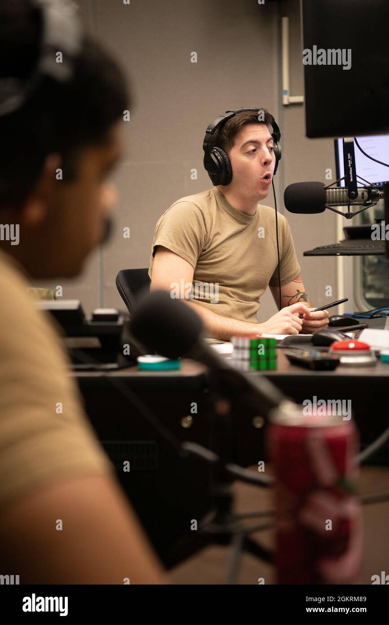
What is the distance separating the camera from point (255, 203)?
2.18 metres

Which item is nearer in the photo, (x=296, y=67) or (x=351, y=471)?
(x=351, y=471)

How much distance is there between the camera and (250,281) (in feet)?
7.07

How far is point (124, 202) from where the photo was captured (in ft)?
12.9

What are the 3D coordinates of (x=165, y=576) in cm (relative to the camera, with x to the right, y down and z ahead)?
(-3, 23, 55)

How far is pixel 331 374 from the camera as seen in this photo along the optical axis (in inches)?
39.0

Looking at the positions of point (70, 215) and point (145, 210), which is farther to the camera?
point (145, 210)

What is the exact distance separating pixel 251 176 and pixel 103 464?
183cm

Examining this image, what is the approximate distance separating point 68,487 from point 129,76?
33 cm

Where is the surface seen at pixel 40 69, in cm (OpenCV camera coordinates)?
(-10, -17, 42)

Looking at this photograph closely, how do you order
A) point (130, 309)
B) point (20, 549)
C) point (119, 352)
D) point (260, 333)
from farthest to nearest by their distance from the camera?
point (130, 309)
point (260, 333)
point (119, 352)
point (20, 549)

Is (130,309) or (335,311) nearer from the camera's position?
(130,309)

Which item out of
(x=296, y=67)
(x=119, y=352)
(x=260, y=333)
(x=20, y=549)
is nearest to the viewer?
(x=20, y=549)

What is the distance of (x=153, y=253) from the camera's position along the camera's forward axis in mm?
2061

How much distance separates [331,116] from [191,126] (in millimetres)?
2777

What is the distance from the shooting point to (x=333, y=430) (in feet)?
1.41

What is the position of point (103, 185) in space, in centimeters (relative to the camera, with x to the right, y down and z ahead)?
(-7, -10, 50)

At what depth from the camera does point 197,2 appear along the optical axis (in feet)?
12.4

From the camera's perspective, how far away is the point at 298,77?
3752 mm

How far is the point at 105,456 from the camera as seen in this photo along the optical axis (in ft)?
3.36

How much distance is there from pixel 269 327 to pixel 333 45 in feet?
2.33

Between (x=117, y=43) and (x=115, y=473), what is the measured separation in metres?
3.47

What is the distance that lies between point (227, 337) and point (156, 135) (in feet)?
7.80
